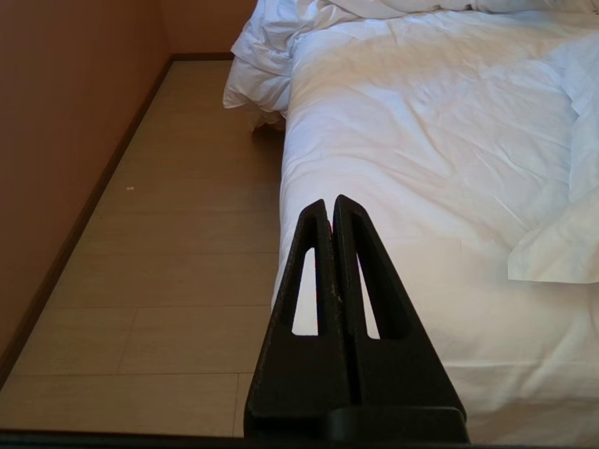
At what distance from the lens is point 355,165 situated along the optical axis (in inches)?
24.66

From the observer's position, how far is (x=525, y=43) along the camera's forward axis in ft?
3.315

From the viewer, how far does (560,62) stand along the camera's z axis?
2.886 ft

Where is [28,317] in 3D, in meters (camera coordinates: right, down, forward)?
(-0.760, 0.261, 1.103)

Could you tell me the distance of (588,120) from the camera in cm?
63.2

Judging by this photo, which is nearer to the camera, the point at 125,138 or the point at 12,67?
the point at 12,67

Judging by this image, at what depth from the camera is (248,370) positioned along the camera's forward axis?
3.395ft

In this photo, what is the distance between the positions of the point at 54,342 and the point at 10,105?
0.654m

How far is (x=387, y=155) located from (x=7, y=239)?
99.9cm

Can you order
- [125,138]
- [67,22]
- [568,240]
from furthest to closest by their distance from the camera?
1. [125,138]
2. [67,22]
3. [568,240]

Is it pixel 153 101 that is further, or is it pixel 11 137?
pixel 153 101

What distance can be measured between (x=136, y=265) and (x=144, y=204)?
0.299 m

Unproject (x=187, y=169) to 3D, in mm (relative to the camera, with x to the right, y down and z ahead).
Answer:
(-461, -226, 1646)

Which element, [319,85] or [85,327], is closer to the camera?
[319,85]

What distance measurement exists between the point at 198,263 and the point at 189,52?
1.785m

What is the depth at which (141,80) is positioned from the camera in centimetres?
197.3

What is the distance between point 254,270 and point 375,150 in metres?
0.714

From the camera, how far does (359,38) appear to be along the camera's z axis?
103.3 centimetres

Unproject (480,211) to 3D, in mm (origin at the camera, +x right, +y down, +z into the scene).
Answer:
(243, -18, 545)

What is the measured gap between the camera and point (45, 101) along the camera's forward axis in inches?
47.58

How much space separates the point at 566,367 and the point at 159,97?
2.122 metres

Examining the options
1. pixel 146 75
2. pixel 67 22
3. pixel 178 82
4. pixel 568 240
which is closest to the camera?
pixel 568 240

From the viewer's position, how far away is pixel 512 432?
44.8cm
